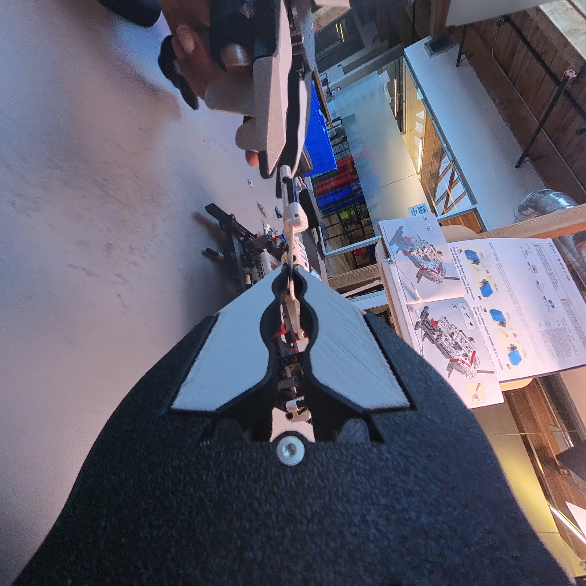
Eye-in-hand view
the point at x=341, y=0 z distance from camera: 19.1 cm
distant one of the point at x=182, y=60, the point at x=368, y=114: the point at x=368, y=114
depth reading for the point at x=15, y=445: 9.1 cm
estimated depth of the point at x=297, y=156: 19.0 cm
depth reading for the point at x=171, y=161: 21.4 cm
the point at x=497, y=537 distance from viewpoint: 4.1 cm
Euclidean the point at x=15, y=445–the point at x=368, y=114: 631.2 cm
